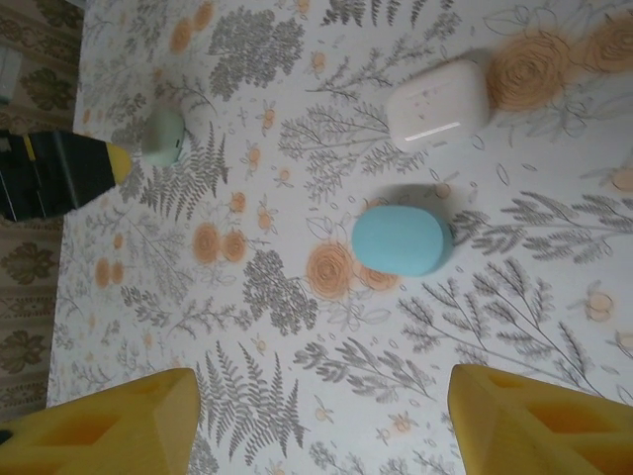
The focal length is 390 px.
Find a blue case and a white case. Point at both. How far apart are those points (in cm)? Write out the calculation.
Blue case: pixel (401, 240), depth: about 22.2 cm
White case: pixel (438, 103), depth: about 21.9 cm
Offset in the image plane: about 8.1 cm
Depth offset = 22.2 - 21.9 = 0.3 cm
Straight-line distance = sqrt(offset in the image plane^2 + depth offset^2) = sqrt(8.1^2 + 0.3^2) = 8.1 cm
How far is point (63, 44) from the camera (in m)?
0.64
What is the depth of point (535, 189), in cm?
20.5
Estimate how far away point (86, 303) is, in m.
0.52
